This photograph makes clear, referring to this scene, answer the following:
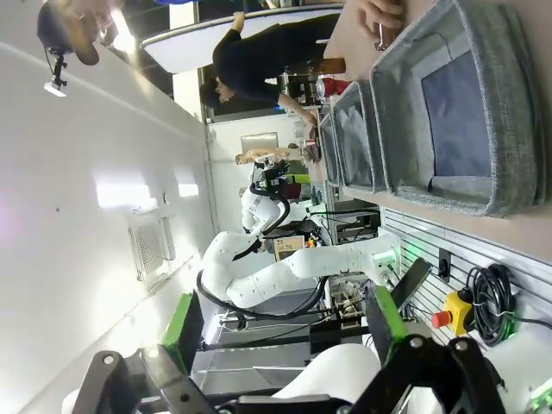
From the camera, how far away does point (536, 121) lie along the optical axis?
21.2cm

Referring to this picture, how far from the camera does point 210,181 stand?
589.5 cm

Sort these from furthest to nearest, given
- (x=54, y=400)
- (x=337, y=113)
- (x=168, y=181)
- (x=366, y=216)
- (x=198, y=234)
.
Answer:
(x=198, y=234), (x=168, y=181), (x=366, y=216), (x=54, y=400), (x=337, y=113)

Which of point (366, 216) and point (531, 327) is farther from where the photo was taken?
point (366, 216)

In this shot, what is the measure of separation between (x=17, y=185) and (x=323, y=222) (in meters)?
2.247

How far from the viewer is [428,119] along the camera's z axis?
0.449 metres

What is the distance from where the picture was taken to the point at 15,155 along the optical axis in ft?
4.551

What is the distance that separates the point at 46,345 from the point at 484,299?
2.098 m

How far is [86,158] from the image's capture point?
2.203 meters

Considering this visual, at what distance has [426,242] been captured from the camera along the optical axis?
0.831m

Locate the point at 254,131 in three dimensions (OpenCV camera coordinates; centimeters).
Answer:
(-43.6, -158.0, 587.1)

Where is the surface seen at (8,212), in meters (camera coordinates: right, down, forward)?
(-1.517, -0.006, 1.297)

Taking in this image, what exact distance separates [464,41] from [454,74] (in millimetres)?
58

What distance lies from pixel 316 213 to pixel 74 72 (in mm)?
2368

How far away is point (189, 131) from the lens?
5.295 metres

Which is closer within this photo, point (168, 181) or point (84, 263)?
point (84, 263)

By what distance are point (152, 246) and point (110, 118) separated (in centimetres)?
143.3

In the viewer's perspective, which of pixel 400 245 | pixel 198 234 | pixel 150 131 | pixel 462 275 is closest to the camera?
pixel 462 275

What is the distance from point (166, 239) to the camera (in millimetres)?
3661

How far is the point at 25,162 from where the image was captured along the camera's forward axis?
4.833 ft

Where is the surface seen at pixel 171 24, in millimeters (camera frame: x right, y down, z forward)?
(-1853, -3322, 4580)

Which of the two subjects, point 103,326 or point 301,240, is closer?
point 103,326

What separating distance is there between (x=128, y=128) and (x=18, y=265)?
81.04 inches
